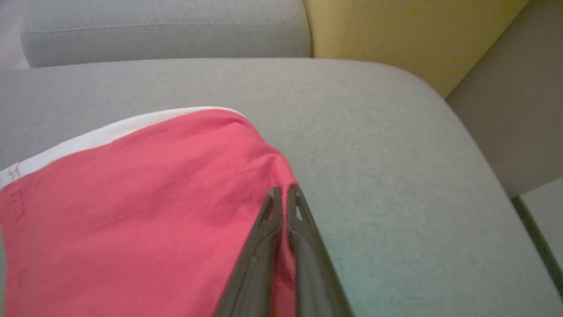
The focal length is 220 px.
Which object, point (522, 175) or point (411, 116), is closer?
point (411, 116)

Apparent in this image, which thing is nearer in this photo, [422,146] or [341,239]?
[341,239]

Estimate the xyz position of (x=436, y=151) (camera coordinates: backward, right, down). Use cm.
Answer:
(-22.8, 16.6, -2.6)

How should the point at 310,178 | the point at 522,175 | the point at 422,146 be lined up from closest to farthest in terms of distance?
the point at 310,178 < the point at 422,146 < the point at 522,175

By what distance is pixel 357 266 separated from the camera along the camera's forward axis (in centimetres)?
15.3

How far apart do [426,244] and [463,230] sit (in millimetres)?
43

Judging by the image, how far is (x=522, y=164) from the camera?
365 millimetres

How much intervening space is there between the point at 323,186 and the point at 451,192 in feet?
0.41

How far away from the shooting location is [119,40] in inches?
13.79

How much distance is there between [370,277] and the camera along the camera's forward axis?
0.15 meters

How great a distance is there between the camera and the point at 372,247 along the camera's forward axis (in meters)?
0.16

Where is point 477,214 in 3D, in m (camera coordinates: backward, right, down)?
(-0.192, 0.178, 0.036)

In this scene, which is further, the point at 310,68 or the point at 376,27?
the point at 376,27

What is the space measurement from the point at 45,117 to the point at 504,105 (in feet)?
2.21

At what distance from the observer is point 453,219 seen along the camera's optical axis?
18.5cm

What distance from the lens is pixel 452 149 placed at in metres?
0.24

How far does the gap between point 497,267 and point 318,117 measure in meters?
0.20

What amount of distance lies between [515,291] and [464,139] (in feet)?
0.54

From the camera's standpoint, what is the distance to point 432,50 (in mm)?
364

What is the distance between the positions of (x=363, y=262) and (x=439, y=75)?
17.22 inches

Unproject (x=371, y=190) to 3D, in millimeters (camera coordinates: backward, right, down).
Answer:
(-188, 78, 13)

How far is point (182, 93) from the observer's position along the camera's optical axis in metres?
0.23

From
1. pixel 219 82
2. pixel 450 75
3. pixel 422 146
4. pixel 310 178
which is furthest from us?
pixel 450 75
